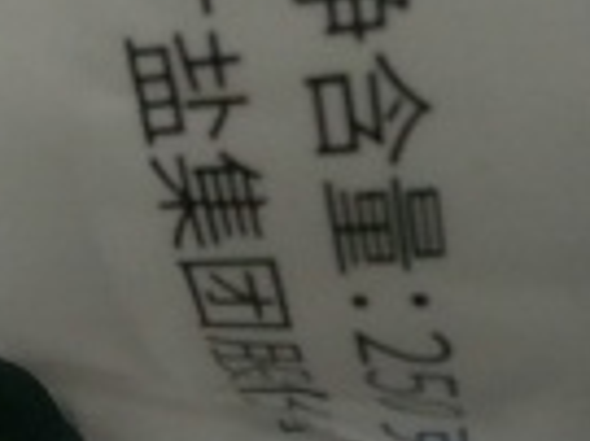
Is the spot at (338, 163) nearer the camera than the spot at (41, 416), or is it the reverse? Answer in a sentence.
Depth-wise, of the spot at (338, 163) and the spot at (41, 416), the nearer is the spot at (338, 163).

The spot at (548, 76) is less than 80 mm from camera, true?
yes

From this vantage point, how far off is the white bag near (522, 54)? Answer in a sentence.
The white bag near (522, 54) has a depth from the camera of 51 mm.

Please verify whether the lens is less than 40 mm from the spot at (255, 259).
no

